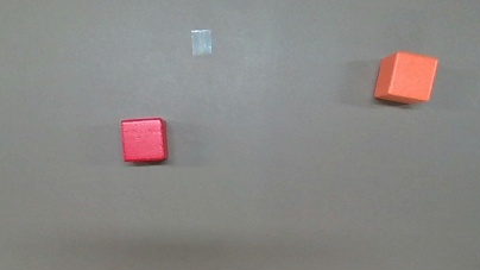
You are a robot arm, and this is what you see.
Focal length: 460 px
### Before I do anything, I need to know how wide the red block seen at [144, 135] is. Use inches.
About 2.0 inches.

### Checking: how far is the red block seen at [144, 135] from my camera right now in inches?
The camera is 21.1 inches from the red block seen at [144, 135].

